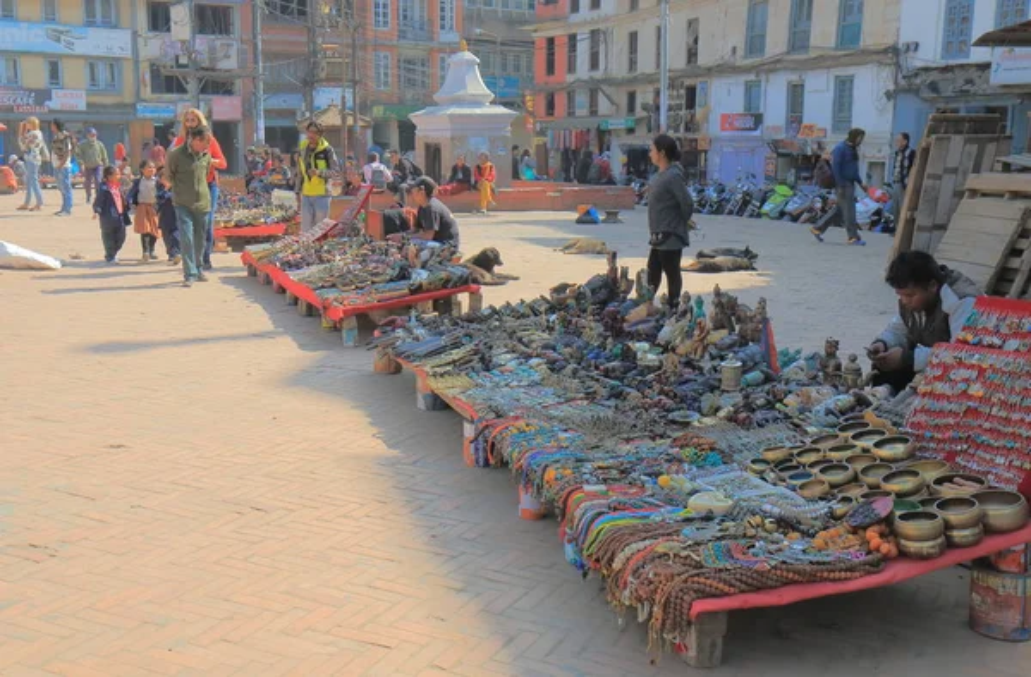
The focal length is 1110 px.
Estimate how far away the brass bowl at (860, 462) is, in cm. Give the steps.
Edges: (845, 461), (876, 461)
Real span ≈ 12.4 cm
Span in pixels = 876 - 845 = 31 px
Depth = focal length * real span / span in pixels = 1110 * 12.4 / 31 = 444.0 cm
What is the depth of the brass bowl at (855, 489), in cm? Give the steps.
Edges: (838, 497), (867, 485)
Real span ≈ 12.1 cm
Span in pixels = sqrt((867 - 838)^2 + (497 - 485)^2) = 31 px
Depth = focal length * real span / span in pixels = 1110 * 12.1 / 31 = 433.3 cm
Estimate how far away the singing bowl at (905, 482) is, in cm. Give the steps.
Edges: (880, 485), (925, 481)
Real span ≈ 16.6 cm
Span in pixels = sqrt((925 - 880)^2 + (485 - 481)^2) = 45 px
Depth = focal length * real span / span in pixels = 1110 * 16.6 / 45 = 409.5 cm
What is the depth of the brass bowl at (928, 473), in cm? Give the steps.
Edges: (907, 467), (949, 467)
Real span ≈ 16.4 cm
Span in pixels = 949 - 907 = 42 px
Depth = focal length * real span / span in pixels = 1110 * 16.4 / 42 = 433.4 cm
